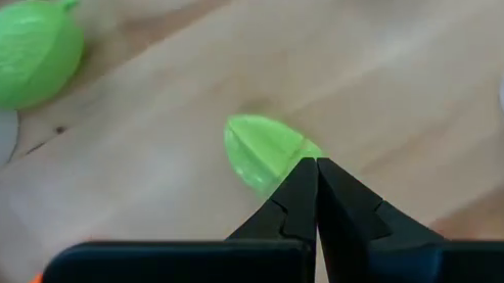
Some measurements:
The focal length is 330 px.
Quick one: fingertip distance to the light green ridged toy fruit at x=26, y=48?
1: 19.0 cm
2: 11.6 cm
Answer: 1
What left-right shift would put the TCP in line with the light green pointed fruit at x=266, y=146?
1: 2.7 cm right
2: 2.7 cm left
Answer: 2
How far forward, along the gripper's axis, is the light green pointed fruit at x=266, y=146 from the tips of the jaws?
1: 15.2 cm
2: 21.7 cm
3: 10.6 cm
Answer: 3
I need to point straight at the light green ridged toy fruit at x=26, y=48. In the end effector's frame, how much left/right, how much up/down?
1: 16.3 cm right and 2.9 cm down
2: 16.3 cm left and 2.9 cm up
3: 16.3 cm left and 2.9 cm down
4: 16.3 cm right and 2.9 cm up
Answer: 2
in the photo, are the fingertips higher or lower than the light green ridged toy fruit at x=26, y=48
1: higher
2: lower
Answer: 2
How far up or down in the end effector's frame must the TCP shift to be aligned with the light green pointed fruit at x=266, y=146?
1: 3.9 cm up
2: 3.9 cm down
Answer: 2
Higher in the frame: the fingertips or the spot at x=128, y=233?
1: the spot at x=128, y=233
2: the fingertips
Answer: 2
